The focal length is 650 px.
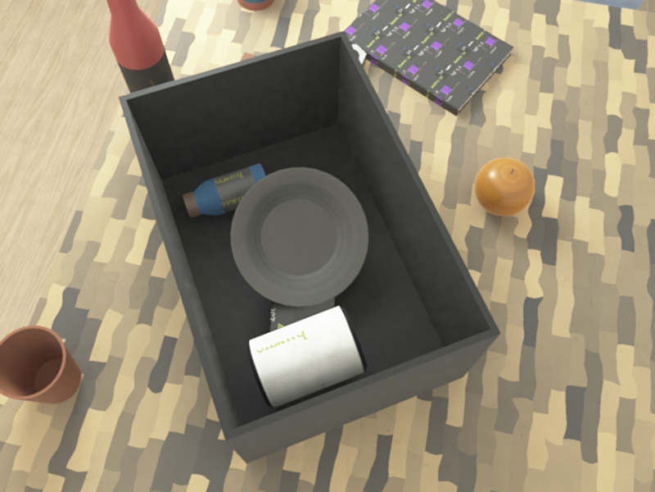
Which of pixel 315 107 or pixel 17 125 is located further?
pixel 17 125

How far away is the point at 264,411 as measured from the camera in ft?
2.349

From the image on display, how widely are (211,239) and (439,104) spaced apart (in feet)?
1.195

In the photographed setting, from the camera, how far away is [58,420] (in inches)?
28.06

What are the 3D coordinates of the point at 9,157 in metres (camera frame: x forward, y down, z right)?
(1.800, -0.246, -0.888)

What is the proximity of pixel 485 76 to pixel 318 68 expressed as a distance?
0.888 feet

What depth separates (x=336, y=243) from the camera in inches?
29.83

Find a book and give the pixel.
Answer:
(429,49)

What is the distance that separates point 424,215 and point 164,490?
0.398 metres

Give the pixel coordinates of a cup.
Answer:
[37, 366]

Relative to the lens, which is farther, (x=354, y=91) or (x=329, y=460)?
(x=354, y=91)

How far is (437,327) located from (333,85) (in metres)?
0.321

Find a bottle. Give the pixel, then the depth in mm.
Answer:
[223,192], 782 mm

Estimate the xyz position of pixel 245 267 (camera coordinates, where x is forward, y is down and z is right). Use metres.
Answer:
(0.727, 0.024, -0.093)

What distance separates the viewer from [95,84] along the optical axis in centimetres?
190.9

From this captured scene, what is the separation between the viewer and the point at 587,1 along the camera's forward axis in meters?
1.717

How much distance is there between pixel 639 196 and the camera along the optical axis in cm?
83.9

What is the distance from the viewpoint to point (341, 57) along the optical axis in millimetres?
751

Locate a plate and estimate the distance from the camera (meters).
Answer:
[299, 236], 0.750 meters

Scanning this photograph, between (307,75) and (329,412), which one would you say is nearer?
(329,412)

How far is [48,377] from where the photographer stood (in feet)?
2.390
